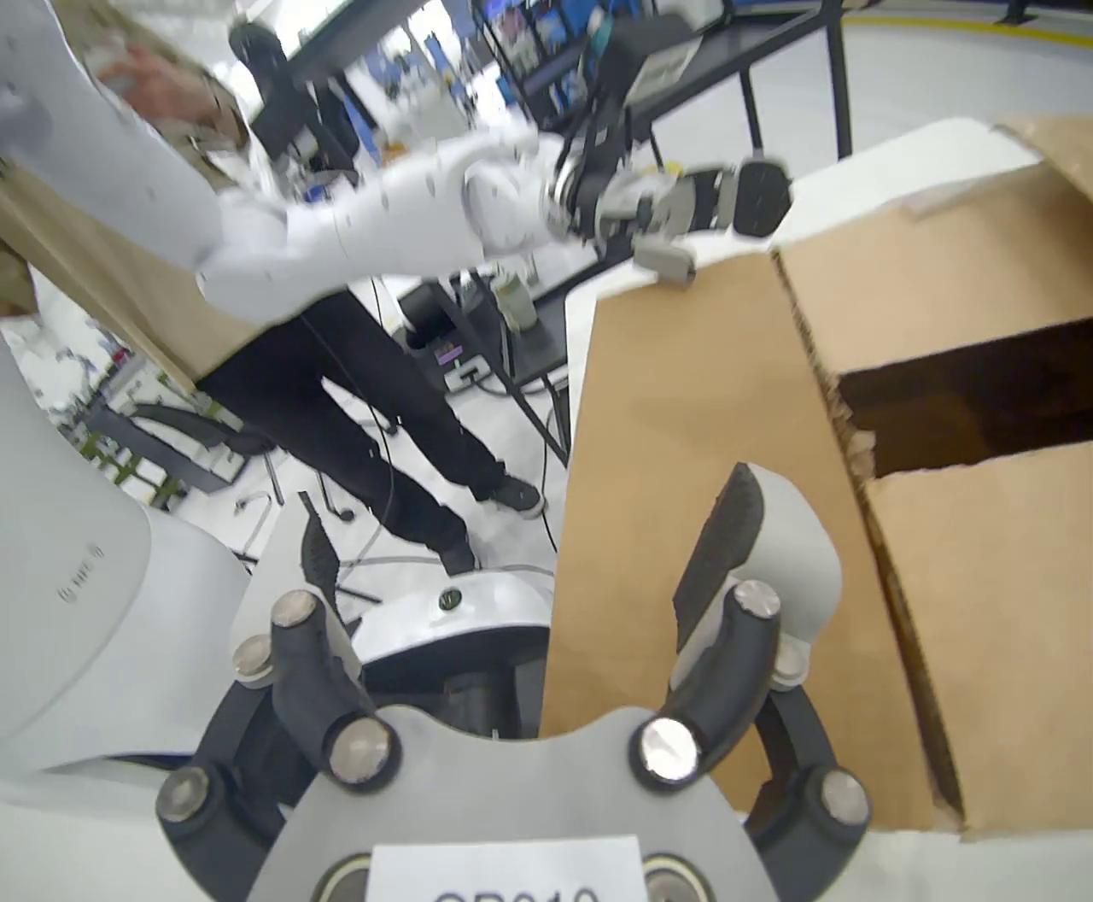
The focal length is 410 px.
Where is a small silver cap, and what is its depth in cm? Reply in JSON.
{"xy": [362, 746], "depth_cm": 6.0}
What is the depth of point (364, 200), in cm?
39.3
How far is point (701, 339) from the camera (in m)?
0.246
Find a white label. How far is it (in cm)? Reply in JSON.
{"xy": [567, 869], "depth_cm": 5.4}
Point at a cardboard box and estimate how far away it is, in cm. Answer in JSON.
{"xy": [961, 489], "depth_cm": 14.2}
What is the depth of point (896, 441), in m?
0.298
